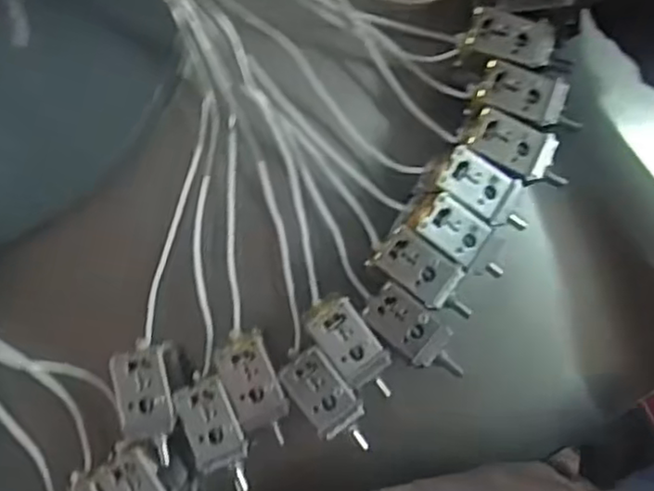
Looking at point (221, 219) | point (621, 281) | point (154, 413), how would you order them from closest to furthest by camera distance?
point (154, 413) → point (221, 219) → point (621, 281)

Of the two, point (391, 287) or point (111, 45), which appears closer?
point (391, 287)

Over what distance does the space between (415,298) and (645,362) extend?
0.165m

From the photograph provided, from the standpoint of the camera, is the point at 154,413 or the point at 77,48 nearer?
the point at 154,413

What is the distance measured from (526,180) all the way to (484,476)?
0.443 feet

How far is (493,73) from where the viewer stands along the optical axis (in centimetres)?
32.6

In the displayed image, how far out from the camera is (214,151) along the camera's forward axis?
35.8cm

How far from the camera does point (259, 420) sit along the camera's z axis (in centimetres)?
30.8

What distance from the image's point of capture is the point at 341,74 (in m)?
0.396

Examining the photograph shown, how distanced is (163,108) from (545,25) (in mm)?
200

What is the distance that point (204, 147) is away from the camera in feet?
1.175

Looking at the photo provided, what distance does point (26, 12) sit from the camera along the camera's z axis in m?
0.368

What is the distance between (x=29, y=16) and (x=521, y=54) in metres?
0.251

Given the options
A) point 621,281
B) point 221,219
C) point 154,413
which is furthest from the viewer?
point 621,281

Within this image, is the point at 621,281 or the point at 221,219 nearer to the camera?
the point at 221,219

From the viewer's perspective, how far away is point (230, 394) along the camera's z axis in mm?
308

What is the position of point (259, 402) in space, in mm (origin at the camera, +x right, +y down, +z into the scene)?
(-30, 70, 309)

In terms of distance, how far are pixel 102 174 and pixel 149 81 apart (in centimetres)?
5.6

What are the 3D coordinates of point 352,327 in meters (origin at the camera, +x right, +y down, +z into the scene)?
(0.012, 0.037, 0.311)

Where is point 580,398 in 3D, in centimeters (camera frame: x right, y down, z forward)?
(13.8, 8.3, 37.0)

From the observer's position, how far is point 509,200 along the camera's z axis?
1.063 feet

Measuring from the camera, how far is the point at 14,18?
368 millimetres

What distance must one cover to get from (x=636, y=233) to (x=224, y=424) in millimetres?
258
